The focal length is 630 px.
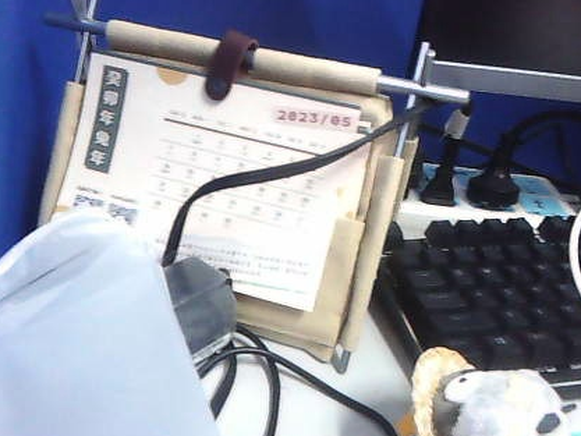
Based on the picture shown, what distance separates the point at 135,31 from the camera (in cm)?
36.5

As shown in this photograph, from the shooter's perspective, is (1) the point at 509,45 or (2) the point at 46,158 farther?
(2) the point at 46,158

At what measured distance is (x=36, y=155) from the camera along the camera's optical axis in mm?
406

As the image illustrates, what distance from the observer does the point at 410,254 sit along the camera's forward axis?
39.4 cm

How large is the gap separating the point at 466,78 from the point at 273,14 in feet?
0.643

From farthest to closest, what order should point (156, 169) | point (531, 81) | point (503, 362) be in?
point (531, 81)
point (156, 169)
point (503, 362)

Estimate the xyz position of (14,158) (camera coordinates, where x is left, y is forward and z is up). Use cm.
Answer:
(15.9, 36.8, 3.4)

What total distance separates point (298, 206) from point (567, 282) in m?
0.179

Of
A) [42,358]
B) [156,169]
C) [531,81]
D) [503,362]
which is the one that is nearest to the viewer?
[42,358]

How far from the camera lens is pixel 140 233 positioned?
1.172ft

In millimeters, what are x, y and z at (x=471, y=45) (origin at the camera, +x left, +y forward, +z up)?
(-110, 387, 105)

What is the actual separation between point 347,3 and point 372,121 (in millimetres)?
219

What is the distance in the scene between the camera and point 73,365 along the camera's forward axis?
0.255 meters

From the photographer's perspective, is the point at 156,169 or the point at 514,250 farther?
the point at 514,250

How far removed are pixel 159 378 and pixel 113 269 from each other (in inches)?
3.16

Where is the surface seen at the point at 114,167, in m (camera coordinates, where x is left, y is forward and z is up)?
(0.101, 0.366, 0.029)

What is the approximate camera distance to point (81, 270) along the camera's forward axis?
1.032ft

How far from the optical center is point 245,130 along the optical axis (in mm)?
350

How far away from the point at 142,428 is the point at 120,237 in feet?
0.409

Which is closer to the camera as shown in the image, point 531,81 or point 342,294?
point 342,294

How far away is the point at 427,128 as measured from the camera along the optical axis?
468 mm

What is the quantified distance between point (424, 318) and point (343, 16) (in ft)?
0.932

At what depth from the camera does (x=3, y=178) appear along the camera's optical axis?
13.91 inches
